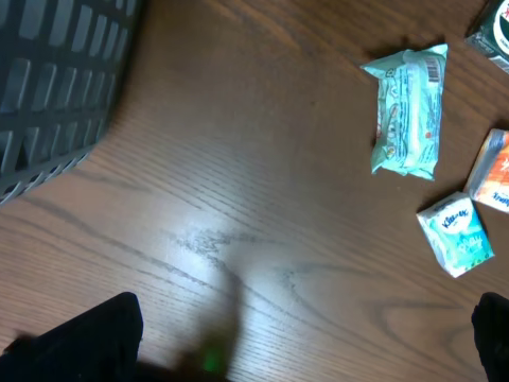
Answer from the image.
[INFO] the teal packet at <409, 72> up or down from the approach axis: up
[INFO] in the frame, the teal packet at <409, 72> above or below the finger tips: above
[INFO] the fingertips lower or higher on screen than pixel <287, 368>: higher
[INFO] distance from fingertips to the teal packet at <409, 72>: 263 mm
